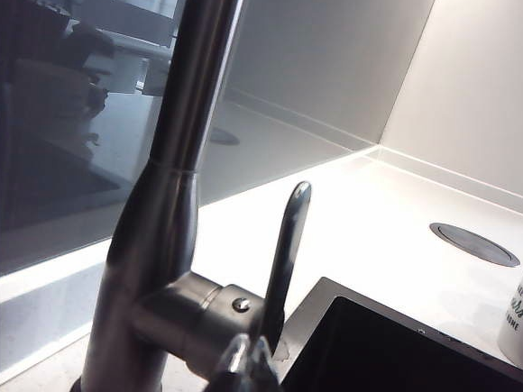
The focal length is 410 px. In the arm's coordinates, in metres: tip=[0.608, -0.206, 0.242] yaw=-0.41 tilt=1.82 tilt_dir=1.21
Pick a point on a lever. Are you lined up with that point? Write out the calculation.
Lever: pixel (285, 261)
Spot straight below the gripper: below the image
Error right in the image ≈ 0.008 m
Error up in the image ≈ 0.061 m
Image right, in the arm's axes = (cos(yaw), sin(yaw)) = (cos(-0.41), sin(-0.41)) = (0.917, -0.399)
Image up, in the arm's axes = (-sin(yaw), cos(yaw)) = (0.399, 0.917)
Move = error right × image right + error up × image up = 0.008 × (0.917, -0.399) + 0.061 × (0.399, 0.917) = (0.032, 0.053) m
Target = tip + move = (0.608, -0.206) + (0.032, 0.053) = (0.640, -0.153) m
Distance to move = √(0.032² + 0.053²) = 0.062 m
Lined up (within 0.02 m)? 0.062 ≥ 0.02, so no
